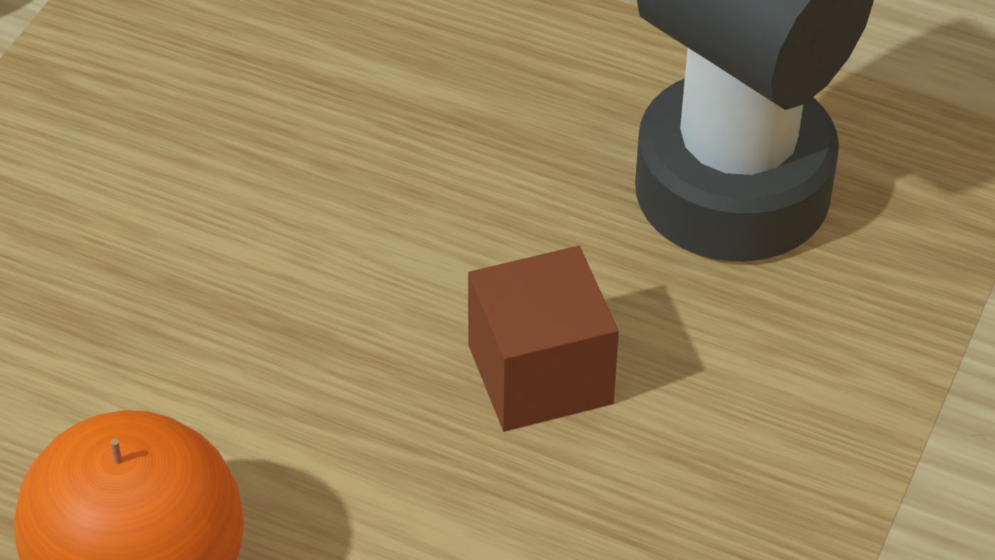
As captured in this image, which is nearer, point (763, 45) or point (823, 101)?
point (763, 45)

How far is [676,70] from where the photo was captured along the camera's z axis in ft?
3.31

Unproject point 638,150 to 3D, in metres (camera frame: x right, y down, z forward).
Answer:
(0.054, -0.049, 0.945)

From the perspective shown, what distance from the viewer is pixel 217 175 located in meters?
0.97

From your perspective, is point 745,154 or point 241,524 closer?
point 241,524

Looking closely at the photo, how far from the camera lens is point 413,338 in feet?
3.01

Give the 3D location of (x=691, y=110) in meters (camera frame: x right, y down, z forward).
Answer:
(0.072, -0.063, 0.917)

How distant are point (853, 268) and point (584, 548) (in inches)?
6.52

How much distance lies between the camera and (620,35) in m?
1.02

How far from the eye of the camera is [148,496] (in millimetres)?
789

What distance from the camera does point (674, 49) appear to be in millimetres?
1019

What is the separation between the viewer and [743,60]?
86.4cm

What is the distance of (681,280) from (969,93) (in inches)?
6.21

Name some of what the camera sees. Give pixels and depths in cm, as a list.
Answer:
- block (542, 337): 86.4 cm

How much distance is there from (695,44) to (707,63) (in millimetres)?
13

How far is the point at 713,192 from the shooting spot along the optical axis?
0.92 meters

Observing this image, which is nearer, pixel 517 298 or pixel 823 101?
pixel 517 298

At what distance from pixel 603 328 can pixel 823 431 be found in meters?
0.09
